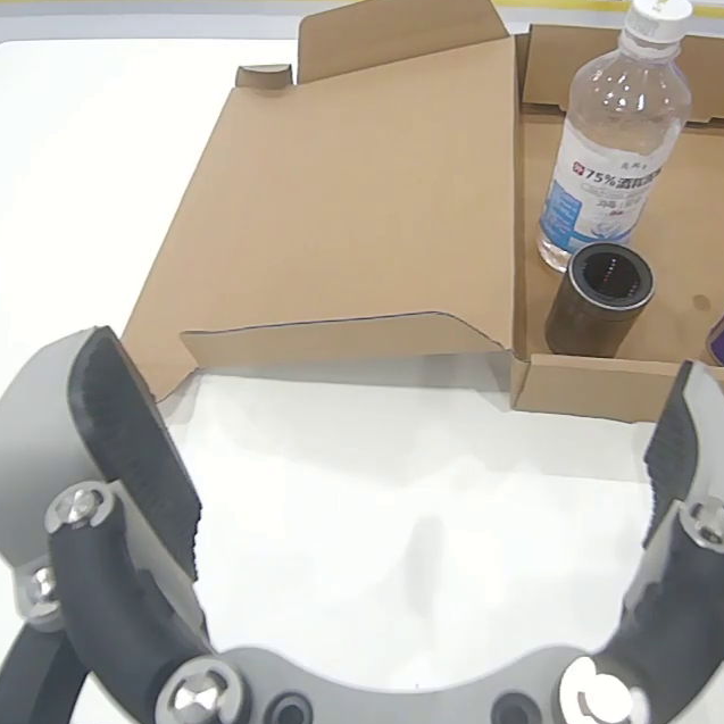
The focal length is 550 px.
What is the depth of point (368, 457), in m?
0.336
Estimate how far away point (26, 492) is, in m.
0.091
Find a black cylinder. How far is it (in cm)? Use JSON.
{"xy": [607, 288], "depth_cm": 33.4}
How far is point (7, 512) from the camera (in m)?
0.091
